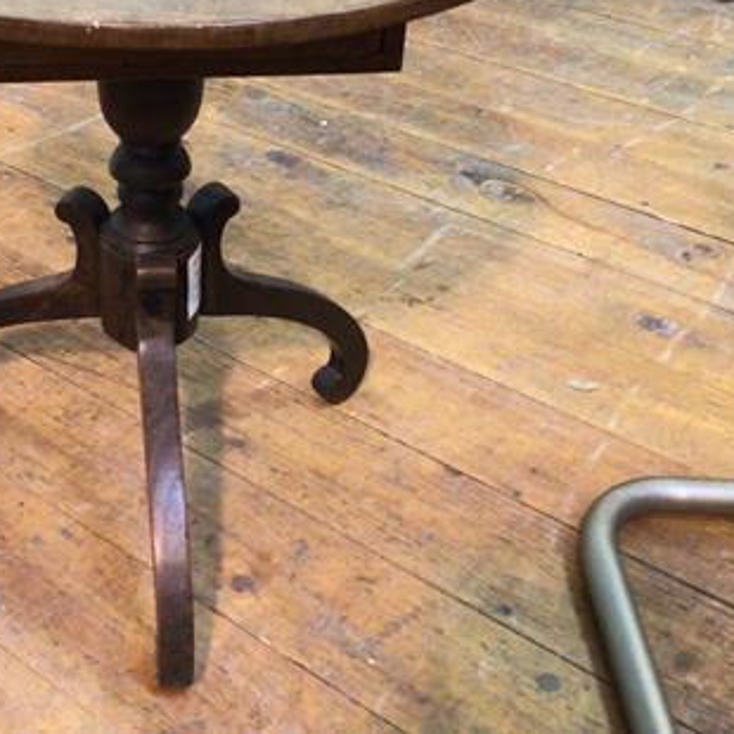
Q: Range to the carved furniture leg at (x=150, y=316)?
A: Looking through the camera, the carved furniture leg at (x=150, y=316) is about 5.1 feet away.
